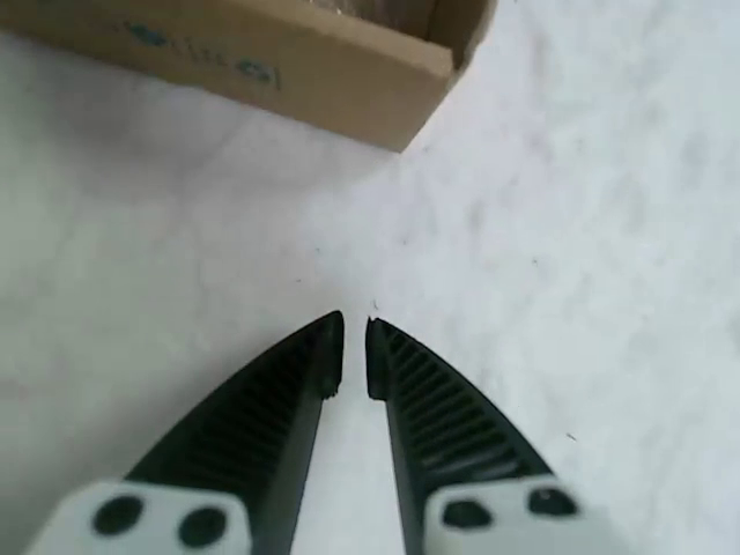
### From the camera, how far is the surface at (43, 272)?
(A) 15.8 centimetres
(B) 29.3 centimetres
(A) 15.8 centimetres

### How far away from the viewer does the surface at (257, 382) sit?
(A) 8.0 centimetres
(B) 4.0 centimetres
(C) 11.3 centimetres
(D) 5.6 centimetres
(C) 11.3 centimetres

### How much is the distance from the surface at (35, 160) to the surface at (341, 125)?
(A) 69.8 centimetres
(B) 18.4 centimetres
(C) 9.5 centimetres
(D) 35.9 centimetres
(C) 9.5 centimetres

